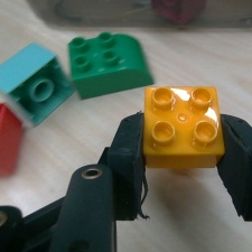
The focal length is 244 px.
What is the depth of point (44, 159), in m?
0.130
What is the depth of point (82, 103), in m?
0.150
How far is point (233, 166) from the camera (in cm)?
7.9
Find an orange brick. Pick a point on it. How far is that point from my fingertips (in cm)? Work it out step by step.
Where the fingertips would meet: pixel (180, 131), depth ≈ 11.2 cm
Orange brick: pixel (182, 127), depth ≈ 8.8 cm
Forward = object depth - fingertip depth = 8.8 - 11.2 = -2.4 cm
Right of the fingertips ≈ -0.1 cm
Down from the fingertips ≈ -0.3 cm
Total distance = √(forward² + right² + down²) = √((-2.4)² + (-0.1)² + (-0.3)²) = 2.4 cm
